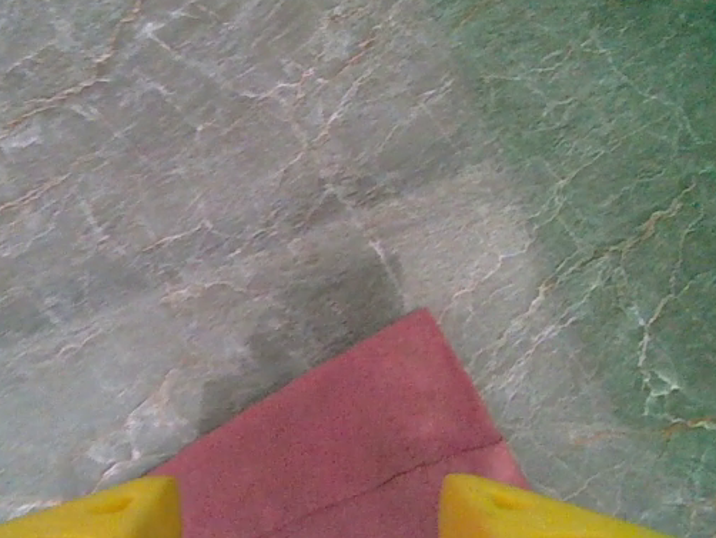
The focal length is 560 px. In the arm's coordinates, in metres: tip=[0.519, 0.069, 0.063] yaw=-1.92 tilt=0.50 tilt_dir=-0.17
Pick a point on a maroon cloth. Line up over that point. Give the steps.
Maroon cloth: pixel (308, 495)
Where the gripper would land: (324, 447)
Error right in the image ≈ -0.004 m
Error up in the image ≈ -0.012 m
Image right, in the arm's axes = (cos(yaw), sin(yaw)) = (cos(-1.92), sin(-1.92)) = (-0.342, -0.940)
Image up, in the arm's axes = (-sin(yaw), cos(yaw)) = (0.940, -0.342)
Move = error right × image right + error up × image up = -0.004 × (-0.342, -0.940) + (-0.012) × (0.940, -0.342) = (-0.010, 0.008) m
Target = tip + move = (0.519, 0.069) + (-0.010, 0.008) = (0.509, 0.077) m
Distance to move = √((-0.010)² + 0.008²) = 0.013 m
Already lined up (within 0.02 m)? 0.013 < 0.02, so yes
